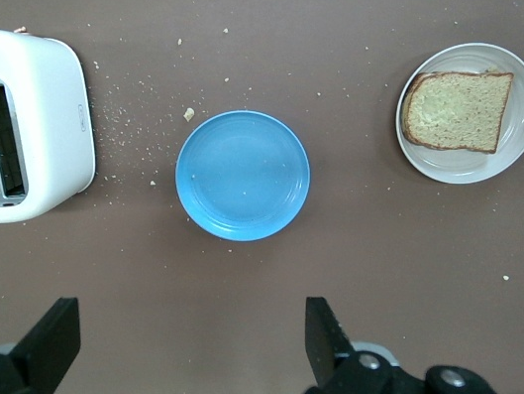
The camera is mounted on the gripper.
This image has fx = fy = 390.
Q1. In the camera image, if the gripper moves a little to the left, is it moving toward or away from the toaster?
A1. Toward

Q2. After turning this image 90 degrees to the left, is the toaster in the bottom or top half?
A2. Bottom

